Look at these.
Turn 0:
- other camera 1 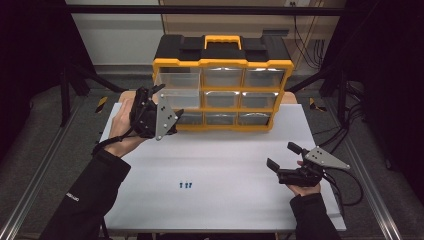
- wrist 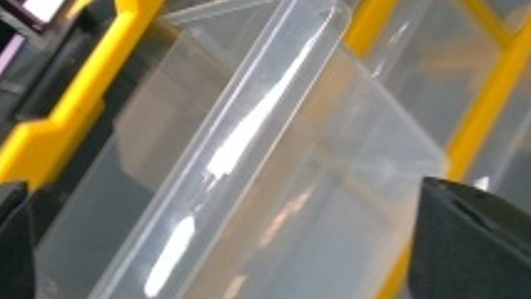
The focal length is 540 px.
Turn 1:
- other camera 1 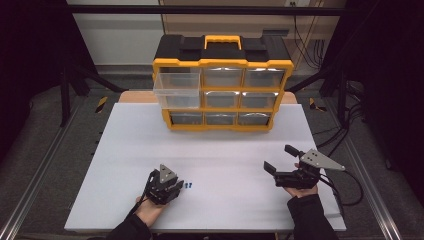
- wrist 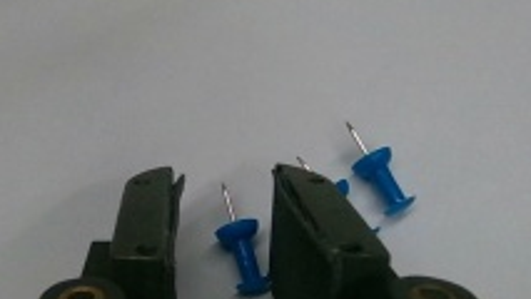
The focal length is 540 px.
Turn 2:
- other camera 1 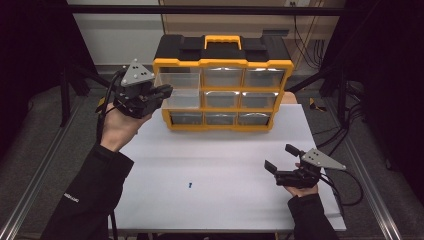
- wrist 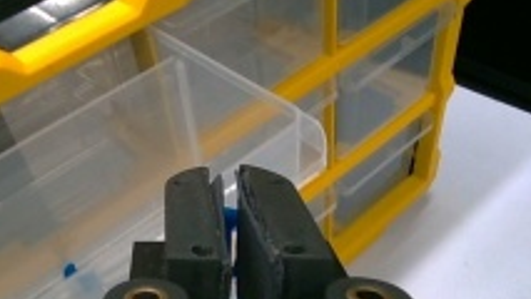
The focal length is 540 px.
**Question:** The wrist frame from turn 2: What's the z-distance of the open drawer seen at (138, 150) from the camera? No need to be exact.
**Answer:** The open drawer seen at (138, 150) sits about 9 inches away.

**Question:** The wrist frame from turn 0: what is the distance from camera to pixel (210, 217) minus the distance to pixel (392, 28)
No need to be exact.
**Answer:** I'd say -6 inches.

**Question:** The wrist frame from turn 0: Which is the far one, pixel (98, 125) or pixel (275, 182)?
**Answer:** Pixel (98, 125) is further away.

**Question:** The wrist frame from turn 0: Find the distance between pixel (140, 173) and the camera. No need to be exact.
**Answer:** Maybe 7 inches.

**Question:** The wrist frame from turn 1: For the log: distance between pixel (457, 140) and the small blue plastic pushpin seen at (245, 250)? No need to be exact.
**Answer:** Approximately 2 inches.

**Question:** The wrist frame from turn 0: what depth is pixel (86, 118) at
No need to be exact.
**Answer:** The depth is 8 inches.

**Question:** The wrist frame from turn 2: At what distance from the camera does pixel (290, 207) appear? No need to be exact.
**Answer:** It's roughly 4 inches from the lens.

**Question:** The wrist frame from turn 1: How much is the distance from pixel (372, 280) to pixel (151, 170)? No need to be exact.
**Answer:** About 2 inches, straight-line.

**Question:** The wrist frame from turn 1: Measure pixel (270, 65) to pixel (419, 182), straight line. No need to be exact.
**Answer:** 2 inches or so.

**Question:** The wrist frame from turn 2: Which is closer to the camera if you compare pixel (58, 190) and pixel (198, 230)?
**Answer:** Should be pixel (198, 230).

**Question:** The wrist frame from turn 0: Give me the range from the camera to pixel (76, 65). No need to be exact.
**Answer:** 10 inches or so.

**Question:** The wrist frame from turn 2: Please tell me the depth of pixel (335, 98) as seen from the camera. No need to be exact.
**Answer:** 14 inches.

